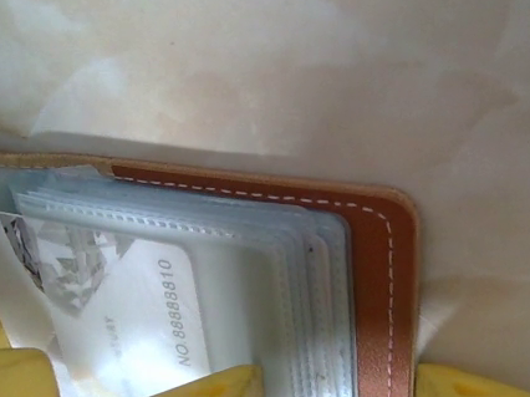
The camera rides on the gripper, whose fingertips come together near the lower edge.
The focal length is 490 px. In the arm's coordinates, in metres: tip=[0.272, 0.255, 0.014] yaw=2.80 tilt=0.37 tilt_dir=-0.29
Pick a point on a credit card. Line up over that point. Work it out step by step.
Credit card: pixel (126, 322)
Where the gripper would land: (341, 388)
Gap right in the image ≈ -0.044 m
Gap up in the image ≈ 0.009 m
Image right, in the arm's axes = (cos(yaw), sin(yaw)) = (cos(2.80), sin(2.80)) = (-0.942, 0.335)
Image up, in the arm's axes = (-sin(yaw), cos(yaw)) = (-0.335, -0.942)
Move = gap right * image right + gap up * image up = -0.044 * (-0.942, 0.335) + 0.009 * (-0.335, -0.942) = (0.038, -0.023) m
Goal = tip + move = (0.272, 0.255) + (0.038, -0.023) = (0.310, 0.232) m
Distance to move = sqrt(0.038^2 + (-0.023)^2) = 0.044 m
Lined up before the move (within 0.02 m)? 0.044 >= 0.02, so no
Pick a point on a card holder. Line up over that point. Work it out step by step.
Card holder: pixel (378, 309)
Where the gripper would land: (341, 388)
Gap right in the image ≈ 0.007 m
Gap up in the image ≈ 0.020 m
Image right, in the arm's axes = (cos(yaw), sin(yaw)) = (cos(2.80), sin(2.80)) = (-0.942, 0.335)
Image up, in the arm's axes = (-sin(yaw), cos(yaw)) = (-0.335, -0.942)
Move = gap right * image right + gap up * image up = 0.007 * (-0.942, 0.335) + 0.020 * (-0.335, -0.942) = (-0.013, -0.016) m
Goal = tip + move = (0.272, 0.255) + (-0.013, -0.016) = (0.259, 0.239) m
Distance to move = sqrt((-0.013)^2 + (-0.016)^2) = 0.021 m
Lined up before the move (within 0.02 m)? 0.021 >= 0.02, so no
